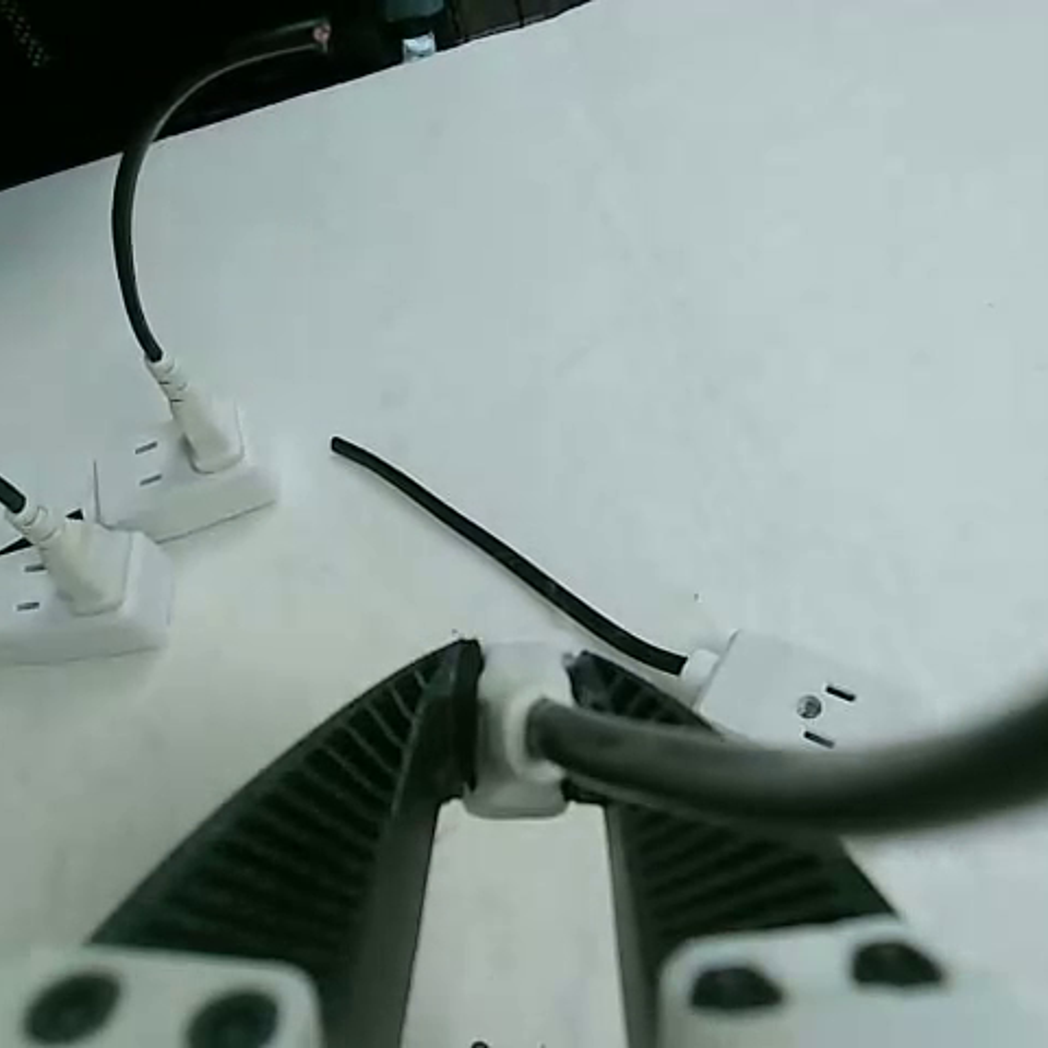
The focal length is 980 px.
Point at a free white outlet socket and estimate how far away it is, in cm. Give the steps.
Position in the image: (149, 490)
Edge pixels: (161, 426), (198, 529)
Span in the image = √((198 - 161)² + (529 - 426)²) = 109 px
Physical span ≈ 3.1 cm
Depth = focal length · physical span / span in the image = 980 · 3.1 / 109 = 27.9 cm
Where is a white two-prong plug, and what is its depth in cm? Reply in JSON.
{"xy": [86, 594], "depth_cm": 25.6}
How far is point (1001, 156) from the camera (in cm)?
31.1
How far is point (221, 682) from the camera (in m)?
0.27
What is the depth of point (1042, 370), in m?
0.27
